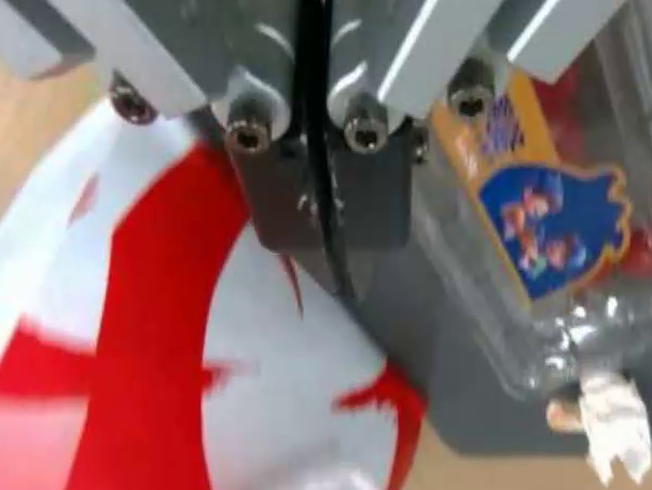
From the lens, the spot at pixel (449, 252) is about 309 mm away.
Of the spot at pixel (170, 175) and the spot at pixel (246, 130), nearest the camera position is the spot at pixel (246, 130).
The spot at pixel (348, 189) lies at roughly 110 mm from the camera.
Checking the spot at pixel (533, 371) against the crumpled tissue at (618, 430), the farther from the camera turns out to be the spot at pixel (533, 371).
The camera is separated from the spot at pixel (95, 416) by 235 mm.
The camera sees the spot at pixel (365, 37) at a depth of 92 mm.
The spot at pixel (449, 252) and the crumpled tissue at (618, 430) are 128 mm apart.
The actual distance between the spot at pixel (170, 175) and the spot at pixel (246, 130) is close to 216 mm.
